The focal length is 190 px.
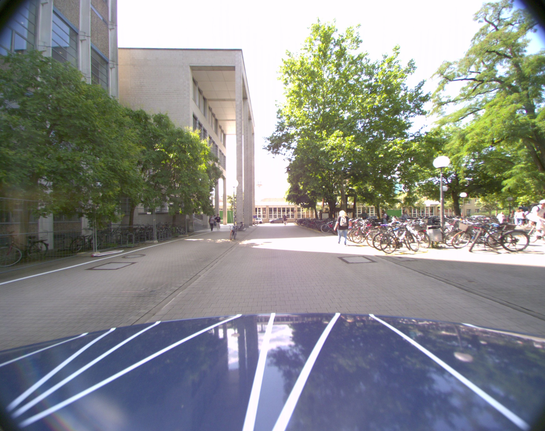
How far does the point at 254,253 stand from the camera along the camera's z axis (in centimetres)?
871

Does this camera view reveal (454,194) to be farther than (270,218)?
No

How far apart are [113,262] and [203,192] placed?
5.57 metres

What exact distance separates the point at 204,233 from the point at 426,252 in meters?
16.9

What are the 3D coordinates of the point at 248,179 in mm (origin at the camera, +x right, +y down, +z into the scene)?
(-3357, -5110, 25476)

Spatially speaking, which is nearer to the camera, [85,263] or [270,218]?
[85,263]

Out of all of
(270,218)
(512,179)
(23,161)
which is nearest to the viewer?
(23,161)

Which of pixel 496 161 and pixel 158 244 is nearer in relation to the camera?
pixel 158 244

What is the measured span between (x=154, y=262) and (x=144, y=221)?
51.6 ft

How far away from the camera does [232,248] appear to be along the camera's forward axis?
980 centimetres

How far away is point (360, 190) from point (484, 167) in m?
17.7

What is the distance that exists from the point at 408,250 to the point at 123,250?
41.5 ft

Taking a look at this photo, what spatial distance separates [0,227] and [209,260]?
41.1 ft

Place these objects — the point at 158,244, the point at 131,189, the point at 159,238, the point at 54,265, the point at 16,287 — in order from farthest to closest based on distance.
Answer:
1. the point at 159,238
2. the point at 158,244
3. the point at 131,189
4. the point at 54,265
5. the point at 16,287

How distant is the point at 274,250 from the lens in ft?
29.5

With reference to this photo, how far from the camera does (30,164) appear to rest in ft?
17.3

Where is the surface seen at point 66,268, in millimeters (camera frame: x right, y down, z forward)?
(-6628, 1631, 6112)

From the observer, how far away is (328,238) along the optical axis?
12282mm

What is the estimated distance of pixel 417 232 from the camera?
788 cm

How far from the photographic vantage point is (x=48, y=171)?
5.49m

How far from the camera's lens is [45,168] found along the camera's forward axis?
5.48 meters

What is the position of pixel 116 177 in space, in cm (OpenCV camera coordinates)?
(-584, -148, 712)

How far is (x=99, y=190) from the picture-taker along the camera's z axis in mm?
6613
